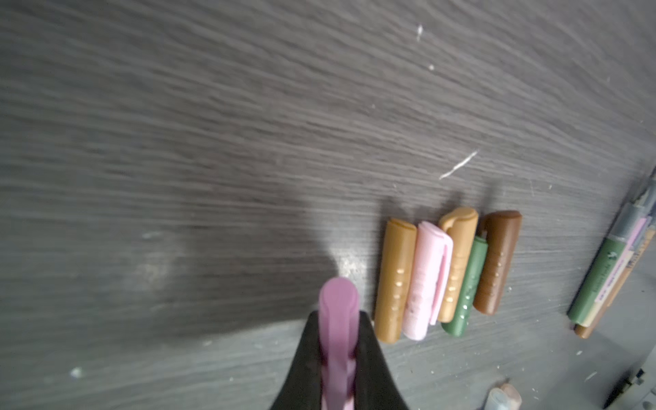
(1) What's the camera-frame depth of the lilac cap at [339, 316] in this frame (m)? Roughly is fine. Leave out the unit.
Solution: 0.07
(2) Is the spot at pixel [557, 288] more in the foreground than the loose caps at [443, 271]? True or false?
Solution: False
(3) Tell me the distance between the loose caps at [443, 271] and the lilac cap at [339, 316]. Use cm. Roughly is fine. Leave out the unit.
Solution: 6
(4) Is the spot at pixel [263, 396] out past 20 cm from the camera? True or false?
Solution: False
